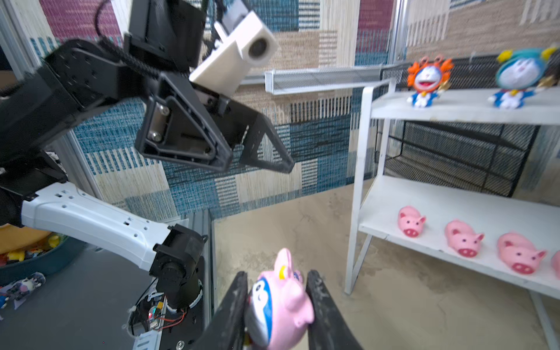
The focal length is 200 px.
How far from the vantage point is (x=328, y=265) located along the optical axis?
18.01 inches

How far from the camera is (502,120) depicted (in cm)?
18.9

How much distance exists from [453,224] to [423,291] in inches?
7.68

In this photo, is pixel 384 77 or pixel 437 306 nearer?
pixel 437 306

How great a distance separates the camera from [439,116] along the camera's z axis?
0.703 feet

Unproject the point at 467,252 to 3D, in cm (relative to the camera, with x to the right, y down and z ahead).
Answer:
(23.8, 9.4, 24.6)

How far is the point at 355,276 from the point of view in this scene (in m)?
0.424

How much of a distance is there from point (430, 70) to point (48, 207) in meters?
0.525

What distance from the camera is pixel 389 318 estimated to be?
349 millimetres

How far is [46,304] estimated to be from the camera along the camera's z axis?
424 mm

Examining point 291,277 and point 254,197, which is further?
point 254,197

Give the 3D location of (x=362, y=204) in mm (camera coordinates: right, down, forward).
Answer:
(161, 57, 370)

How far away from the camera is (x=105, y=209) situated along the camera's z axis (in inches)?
12.85

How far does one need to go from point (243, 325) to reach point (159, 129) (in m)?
0.143

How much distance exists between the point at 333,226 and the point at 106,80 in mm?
555

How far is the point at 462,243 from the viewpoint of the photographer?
24.8 cm

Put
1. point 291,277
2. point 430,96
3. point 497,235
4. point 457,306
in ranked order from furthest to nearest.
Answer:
point 457,306 > point 497,235 > point 430,96 > point 291,277

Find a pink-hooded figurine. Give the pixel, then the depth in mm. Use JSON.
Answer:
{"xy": [279, 299], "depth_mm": 76}
